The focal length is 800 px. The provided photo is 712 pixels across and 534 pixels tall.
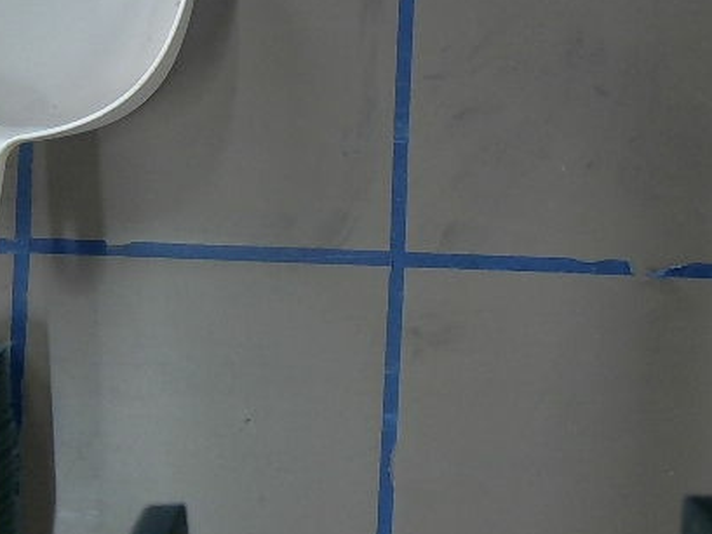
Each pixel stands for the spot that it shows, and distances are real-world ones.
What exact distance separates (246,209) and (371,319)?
10.9 cm

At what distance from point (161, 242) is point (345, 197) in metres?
0.124

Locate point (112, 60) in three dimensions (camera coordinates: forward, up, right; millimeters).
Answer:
(523, 135, -159)

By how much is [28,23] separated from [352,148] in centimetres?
22.7

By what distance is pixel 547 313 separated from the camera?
20.76 inches

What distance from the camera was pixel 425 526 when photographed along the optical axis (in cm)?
53.7

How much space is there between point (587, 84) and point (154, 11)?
11.31 inches

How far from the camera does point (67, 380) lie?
53.5 centimetres

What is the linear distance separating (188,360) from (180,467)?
70mm

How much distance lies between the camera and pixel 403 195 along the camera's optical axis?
524 millimetres

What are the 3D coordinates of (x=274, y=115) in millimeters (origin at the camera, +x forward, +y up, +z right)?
(523, 99, -54)

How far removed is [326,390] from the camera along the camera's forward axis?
20.98 inches

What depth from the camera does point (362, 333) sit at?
0.530 metres

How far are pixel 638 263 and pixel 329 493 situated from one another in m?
0.252

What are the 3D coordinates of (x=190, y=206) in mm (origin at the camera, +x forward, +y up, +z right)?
(528, 40, -108)

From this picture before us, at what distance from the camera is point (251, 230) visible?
528mm

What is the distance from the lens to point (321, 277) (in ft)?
1.734

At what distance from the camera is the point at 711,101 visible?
517 millimetres
